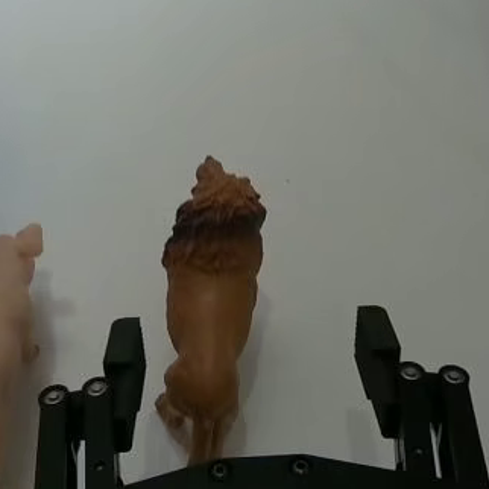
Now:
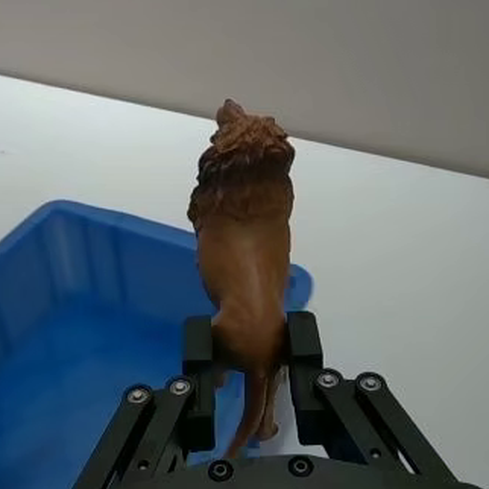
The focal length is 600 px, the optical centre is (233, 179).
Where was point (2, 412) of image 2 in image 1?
out of view
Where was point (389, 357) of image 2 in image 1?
[80, 92]
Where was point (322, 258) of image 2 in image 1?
[9, 8]
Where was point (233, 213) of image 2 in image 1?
moved
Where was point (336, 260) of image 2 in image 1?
[26, 8]
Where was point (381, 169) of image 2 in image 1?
out of view
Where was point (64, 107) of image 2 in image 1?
out of view
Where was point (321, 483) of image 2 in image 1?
on the gripper
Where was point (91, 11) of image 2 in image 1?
out of view
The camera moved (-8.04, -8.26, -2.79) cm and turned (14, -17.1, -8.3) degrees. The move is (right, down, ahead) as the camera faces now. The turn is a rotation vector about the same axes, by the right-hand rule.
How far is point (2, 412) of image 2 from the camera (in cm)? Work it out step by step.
Same point in image 1: out of view, so can't triangulate
Depth: about 33.6 cm
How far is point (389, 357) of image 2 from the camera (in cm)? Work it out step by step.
Same point in image 1: (80, 92)
Lens distortion: small
With the camera's turn undone = (80, 92) rotated by (-14, 17.1, 8.3) degrees = (266, 233)
Shift in y = 233 - 357 = -124 px
Pixels from centre = 233 - 179 = 54 px
Depth = (focal length * move down - pixels from centre * move ahead) / shift = (600 * (-8.26) - 54 * (-2.79)) / (-124) = (-4956 - (-150.66)) / (-124) = -4805.34 / (-124) = 38.8 cm
